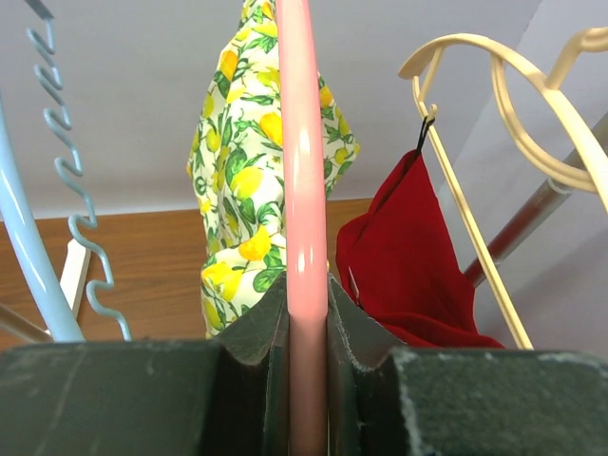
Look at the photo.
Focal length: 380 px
Estimate the distance from the camera to the skirt at [249, 181]. Roughly is fine. Answer in a sentence. The camera's distance to the skirt at [249, 181] comes out to 20 cm.
For this image, determine the depth of the surface at [452, 187]. Roughly is fine. Tell me briefly. The surface at [452, 187] is at a depth of 31 cm.
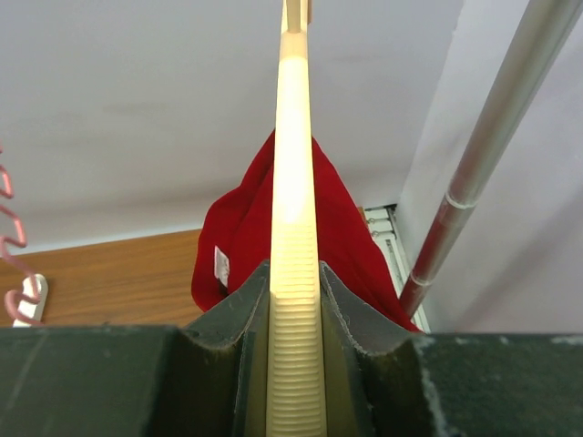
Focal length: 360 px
Estimate the distance from the camera to the surface at [212, 319]. Roughly is fine. Answer in a sentence. The camera's distance to the surface at [212, 319] comes out to 9 cm.
For this image, determine the depth of the surface at [1, 294]. Roughly is fine. Tell me briefly. The surface at [1, 294] is at a depth of 62 cm.
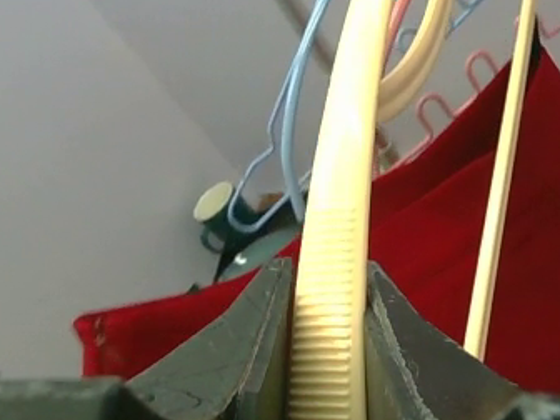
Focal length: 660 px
Estimate the distance from the camera to the surface at [99, 177]. Roughly is fine. Answer in a sentence. The camera's distance to the surface at [99, 177] comes out to 106 cm.
For this image, determine the depth of the surface at [135, 30]. Roughly is fine. Tell me briefly. The surface at [135, 30] is at a depth of 109 cm.
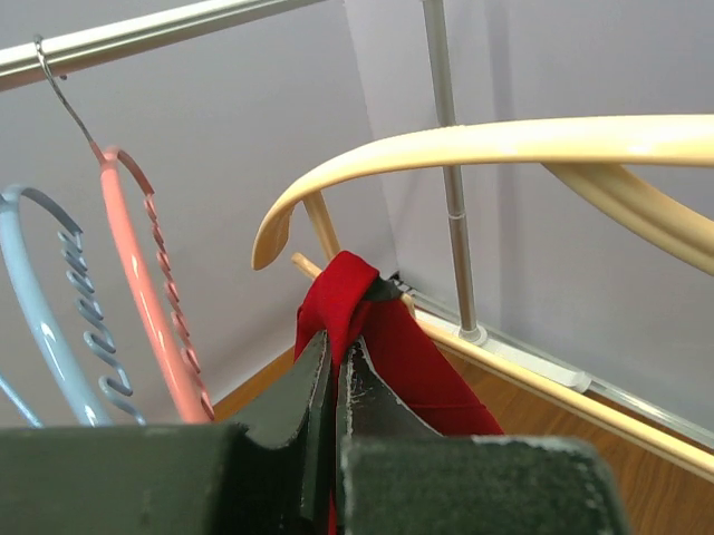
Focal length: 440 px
Estimate the distance from the camera to the surface at [320, 422]. Roughly is fine. Answer in a sentence. The camera's distance to the surface at [320, 422] comes out to 8 cm.
For this image, determine the depth of the surface at [57, 138]. Roughly is fine. Tell me briefly. The surface at [57, 138] is at a depth of 49 cm.
